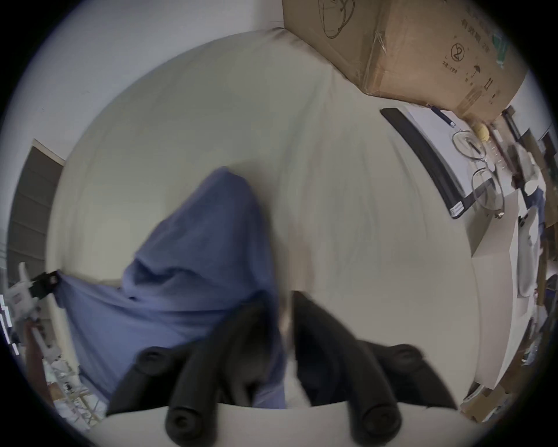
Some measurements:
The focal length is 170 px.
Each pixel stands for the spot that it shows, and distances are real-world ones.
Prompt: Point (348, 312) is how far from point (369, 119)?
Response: 8.0 inches

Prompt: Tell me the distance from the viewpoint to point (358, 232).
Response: 4.8 inches

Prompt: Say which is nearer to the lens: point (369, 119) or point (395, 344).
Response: point (395, 344)

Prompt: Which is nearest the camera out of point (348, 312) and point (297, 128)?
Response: point (348, 312)

